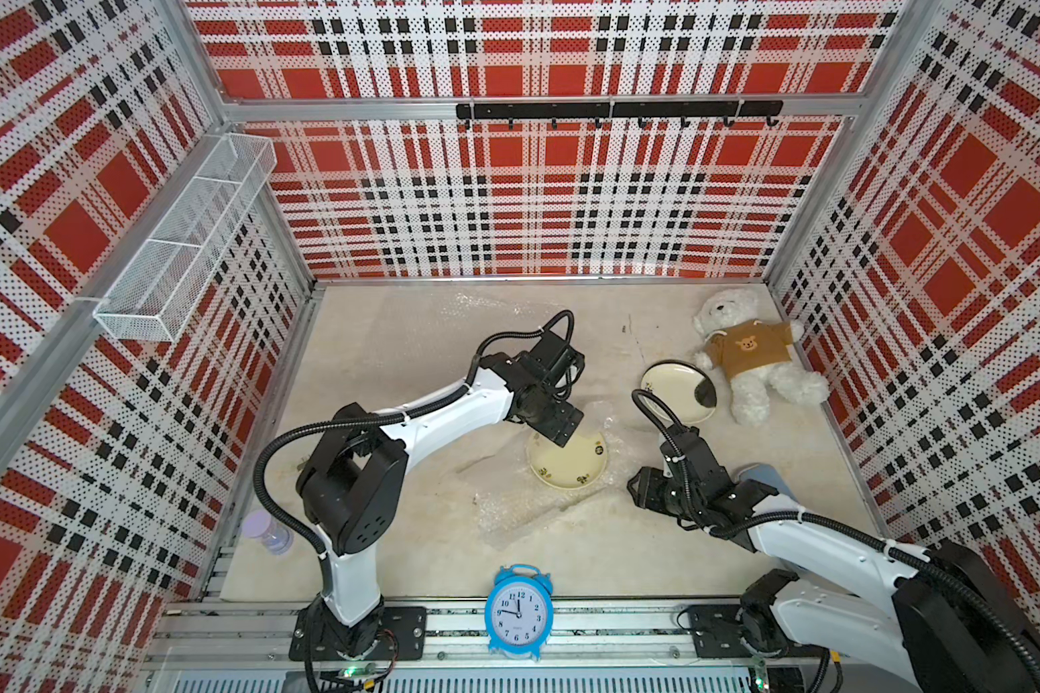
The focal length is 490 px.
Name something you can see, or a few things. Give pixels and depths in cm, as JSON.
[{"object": "black hook rail", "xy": [554, 110], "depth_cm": 89.3}, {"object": "white teddy bear brown shirt", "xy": [757, 356], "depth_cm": 99.8}]
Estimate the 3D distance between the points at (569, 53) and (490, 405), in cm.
64.2
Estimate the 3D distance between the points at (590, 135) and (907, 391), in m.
0.74
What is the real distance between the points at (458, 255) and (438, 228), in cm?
10.1
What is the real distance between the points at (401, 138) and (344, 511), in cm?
75.1
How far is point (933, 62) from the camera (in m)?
0.80
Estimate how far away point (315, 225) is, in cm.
114.5
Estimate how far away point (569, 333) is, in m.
0.80
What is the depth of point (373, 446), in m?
0.52
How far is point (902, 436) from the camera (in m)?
0.86
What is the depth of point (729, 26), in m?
0.83
